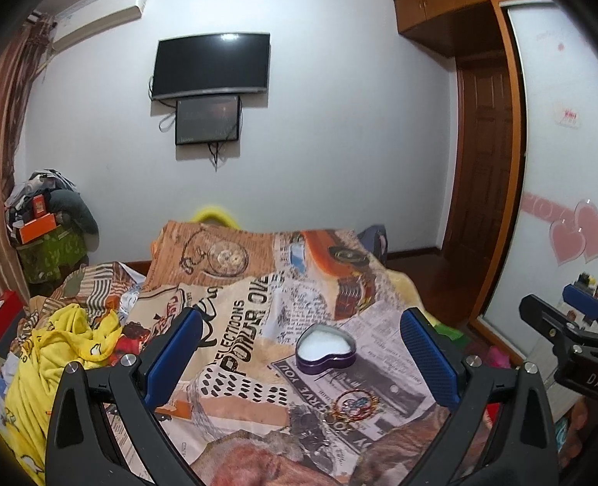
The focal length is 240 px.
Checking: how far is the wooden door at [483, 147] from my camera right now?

1.43 meters

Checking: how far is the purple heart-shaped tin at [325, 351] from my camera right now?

0.36 meters

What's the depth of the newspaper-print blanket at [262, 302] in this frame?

0.49 meters

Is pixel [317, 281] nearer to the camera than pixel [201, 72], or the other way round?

Pixel [317, 281]

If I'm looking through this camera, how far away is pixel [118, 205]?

1.25 meters

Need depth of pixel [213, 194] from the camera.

1.44 meters

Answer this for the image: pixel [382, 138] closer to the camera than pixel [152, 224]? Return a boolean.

False

